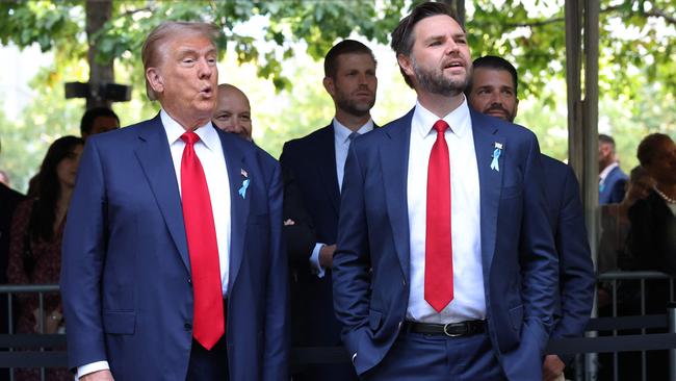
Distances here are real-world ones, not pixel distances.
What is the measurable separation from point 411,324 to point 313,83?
113 ft

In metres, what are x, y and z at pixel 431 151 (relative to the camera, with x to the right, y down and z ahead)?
(0.32, -0.13, 4.50)

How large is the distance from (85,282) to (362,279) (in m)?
0.95

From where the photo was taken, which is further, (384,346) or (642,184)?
(642,184)

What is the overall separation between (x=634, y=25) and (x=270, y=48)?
8212mm

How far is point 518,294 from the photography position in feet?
14.8

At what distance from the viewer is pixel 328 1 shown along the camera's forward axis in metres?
16.7

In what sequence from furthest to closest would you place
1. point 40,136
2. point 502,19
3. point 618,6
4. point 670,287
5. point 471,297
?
point 40,136 > point 502,19 > point 618,6 > point 670,287 > point 471,297

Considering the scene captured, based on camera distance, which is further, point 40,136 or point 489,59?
point 40,136

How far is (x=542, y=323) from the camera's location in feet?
14.9

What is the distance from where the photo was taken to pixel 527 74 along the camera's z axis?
14531 millimetres

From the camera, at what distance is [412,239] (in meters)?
4.41

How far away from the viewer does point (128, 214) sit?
14.6 feet

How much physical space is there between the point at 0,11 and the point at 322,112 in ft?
74.9

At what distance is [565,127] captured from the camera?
8.84 meters

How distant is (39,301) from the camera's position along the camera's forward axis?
758 centimetres

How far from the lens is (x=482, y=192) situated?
441 centimetres

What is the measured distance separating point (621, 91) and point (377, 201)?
9.96 metres

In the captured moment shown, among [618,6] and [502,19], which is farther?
[502,19]

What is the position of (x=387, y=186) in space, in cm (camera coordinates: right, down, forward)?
(17, -1, 446)

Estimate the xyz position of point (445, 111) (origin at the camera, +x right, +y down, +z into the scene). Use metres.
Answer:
(0.37, -0.27, 4.59)

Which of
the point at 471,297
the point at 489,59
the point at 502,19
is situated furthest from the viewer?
the point at 502,19

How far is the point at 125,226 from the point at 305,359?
1.06m
